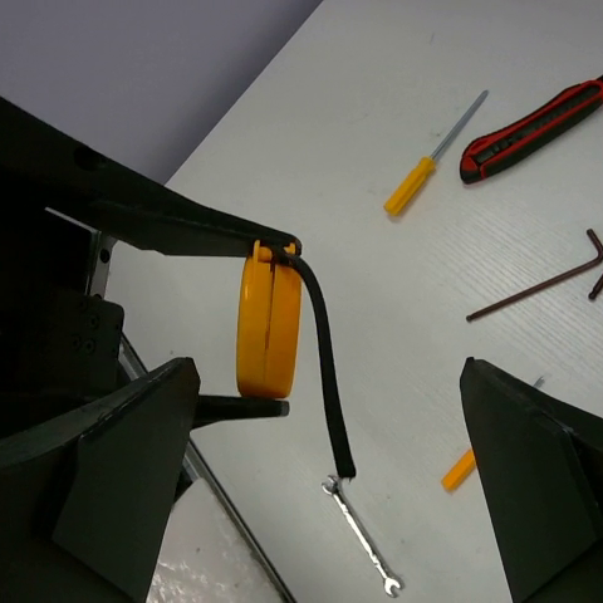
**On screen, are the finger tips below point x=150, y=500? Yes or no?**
No.

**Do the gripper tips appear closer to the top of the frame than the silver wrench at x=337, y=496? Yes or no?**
Yes.

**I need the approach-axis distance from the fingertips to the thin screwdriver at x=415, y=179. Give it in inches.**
Approximately 13.1 in.

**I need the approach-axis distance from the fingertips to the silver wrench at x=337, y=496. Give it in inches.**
Approximately 2.9 in.

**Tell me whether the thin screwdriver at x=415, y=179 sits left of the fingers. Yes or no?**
no

